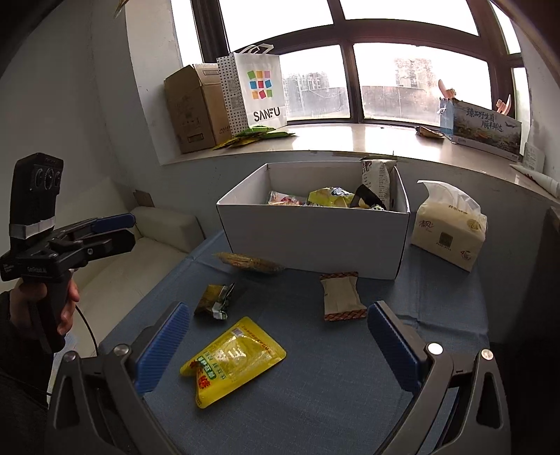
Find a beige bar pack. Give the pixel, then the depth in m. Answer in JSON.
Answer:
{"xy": [341, 296], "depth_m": 0.277}

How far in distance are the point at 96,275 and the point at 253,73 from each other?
4.349 ft

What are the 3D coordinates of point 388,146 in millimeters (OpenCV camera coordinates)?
(282, -240, 450)

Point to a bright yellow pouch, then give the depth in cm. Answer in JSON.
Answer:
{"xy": [233, 361], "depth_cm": 22.7}

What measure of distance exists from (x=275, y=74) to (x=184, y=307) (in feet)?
3.602

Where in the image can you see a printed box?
(485,128)

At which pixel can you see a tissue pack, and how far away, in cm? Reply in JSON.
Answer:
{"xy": [448, 231], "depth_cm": 26.7}

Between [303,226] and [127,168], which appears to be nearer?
[303,226]

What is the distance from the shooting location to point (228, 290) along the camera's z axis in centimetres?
31.0

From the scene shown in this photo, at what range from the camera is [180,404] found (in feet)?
0.637

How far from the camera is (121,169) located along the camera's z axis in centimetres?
104.4

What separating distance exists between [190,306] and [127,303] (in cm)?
63.0

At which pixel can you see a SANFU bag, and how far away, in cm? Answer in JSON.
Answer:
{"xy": [257, 93], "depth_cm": 77.6}

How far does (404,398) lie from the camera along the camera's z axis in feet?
0.518

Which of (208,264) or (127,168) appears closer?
(208,264)

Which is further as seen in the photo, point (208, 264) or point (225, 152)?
point (225, 152)

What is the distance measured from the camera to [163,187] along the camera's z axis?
3.044ft

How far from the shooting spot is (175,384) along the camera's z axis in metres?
0.218

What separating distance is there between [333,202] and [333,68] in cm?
84.7

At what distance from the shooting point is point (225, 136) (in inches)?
32.52

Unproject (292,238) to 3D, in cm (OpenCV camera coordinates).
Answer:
(2.4, -0.5, 32.1)

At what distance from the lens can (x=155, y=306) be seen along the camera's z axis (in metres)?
0.339

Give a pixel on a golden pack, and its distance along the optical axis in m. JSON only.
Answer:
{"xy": [250, 263], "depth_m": 0.316}
